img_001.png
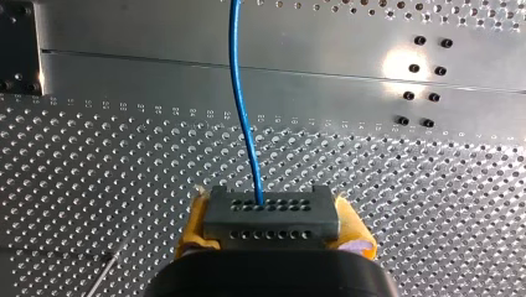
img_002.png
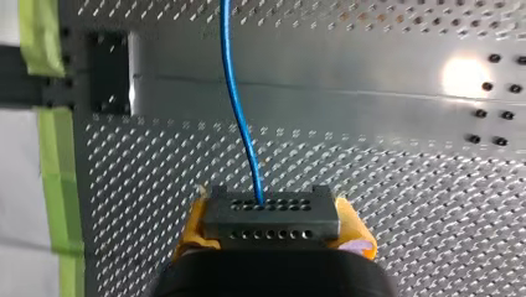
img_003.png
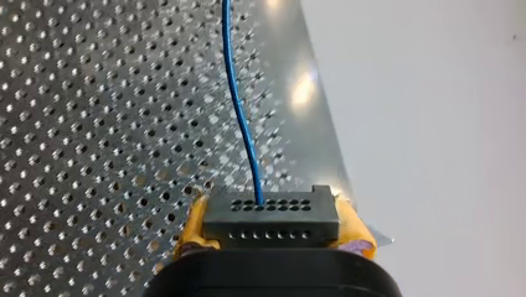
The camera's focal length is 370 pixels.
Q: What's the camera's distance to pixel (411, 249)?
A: 371 millimetres.
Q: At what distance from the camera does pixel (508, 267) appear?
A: 386 millimetres.
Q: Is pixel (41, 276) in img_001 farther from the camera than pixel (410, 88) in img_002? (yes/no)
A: Yes.
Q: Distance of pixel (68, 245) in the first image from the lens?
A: 489 millimetres.
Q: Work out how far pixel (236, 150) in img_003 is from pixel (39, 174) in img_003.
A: 174 millimetres.
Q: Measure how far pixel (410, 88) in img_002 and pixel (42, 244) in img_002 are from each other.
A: 549 millimetres.
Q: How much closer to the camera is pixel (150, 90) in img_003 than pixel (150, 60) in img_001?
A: 73 millimetres.
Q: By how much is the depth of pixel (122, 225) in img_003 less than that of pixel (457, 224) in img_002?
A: 135 millimetres.
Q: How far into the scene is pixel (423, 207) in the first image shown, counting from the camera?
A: 476 millimetres.
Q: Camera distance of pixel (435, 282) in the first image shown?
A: 512 millimetres.
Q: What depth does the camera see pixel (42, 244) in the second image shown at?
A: 553 millimetres.
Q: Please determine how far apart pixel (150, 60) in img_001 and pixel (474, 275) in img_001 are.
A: 501 millimetres.
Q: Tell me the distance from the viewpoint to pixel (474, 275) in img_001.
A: 509 millimetres.
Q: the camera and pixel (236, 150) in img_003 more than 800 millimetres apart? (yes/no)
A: No.
